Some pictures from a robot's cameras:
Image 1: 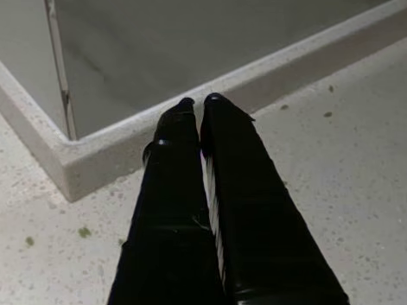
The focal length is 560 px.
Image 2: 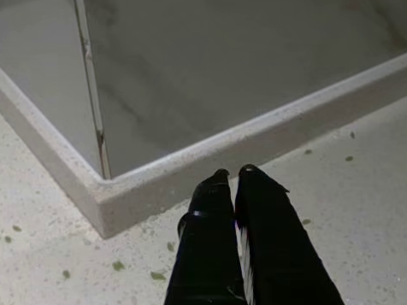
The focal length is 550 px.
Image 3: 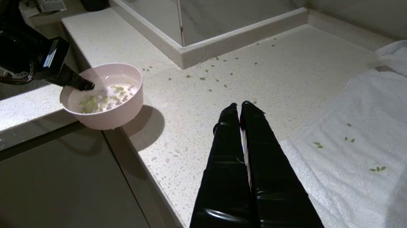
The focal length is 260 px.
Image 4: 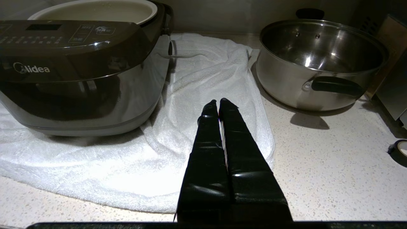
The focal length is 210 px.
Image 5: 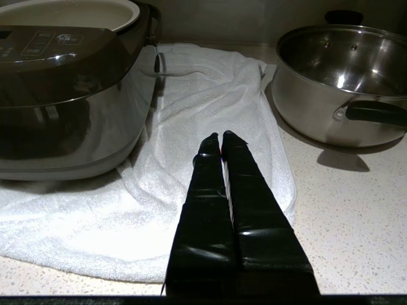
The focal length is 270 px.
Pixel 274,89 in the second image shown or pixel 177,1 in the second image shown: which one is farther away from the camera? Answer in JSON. {"result": "pixel 274,89 in the second image shown"}
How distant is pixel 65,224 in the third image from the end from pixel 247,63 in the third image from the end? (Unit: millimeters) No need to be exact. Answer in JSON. {"result_mm": 631}
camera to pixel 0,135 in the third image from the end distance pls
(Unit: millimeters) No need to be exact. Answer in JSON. {"result_mm": 478}
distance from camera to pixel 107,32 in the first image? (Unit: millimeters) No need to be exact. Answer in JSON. {"result_mm": 376}
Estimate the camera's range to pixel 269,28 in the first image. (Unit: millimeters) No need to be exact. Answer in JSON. {"result_mm": 485}
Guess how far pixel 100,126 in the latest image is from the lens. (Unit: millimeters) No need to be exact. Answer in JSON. {"result_mm": 308}
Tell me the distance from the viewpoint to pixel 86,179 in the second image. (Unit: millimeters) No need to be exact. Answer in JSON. {"result_mm": 439}
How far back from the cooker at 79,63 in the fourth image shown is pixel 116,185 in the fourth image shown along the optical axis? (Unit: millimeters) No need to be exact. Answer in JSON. {"result_mm": 72}
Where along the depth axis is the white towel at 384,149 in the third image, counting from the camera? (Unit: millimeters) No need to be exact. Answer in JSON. {"result_mm": 371}
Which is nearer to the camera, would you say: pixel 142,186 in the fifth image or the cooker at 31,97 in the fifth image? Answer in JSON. {"result": "cooker at 31,97 in the fifth image"}
